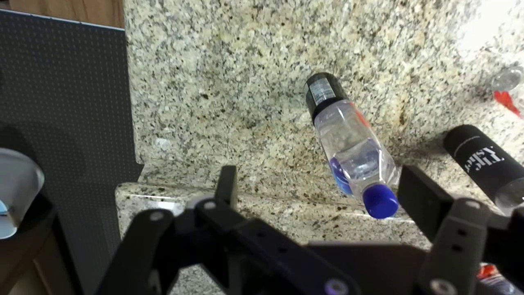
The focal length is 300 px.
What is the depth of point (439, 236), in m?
0.091
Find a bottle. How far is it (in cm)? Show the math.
Location: (361, 162)
Endpoints: (328, 162), (372, 131)
Span in the image = sqrt((372 - 328)**2 + (162 - 131)**2) = 54 px
Physical span ~ 6.0 cm
Depth = focal length * physical span / span in the image = 300 * 6.0 / 54 = 33.3 cm
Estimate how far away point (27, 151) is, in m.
1.615
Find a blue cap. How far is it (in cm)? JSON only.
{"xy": [381, 203], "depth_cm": 28.7}
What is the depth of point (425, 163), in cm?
65.6
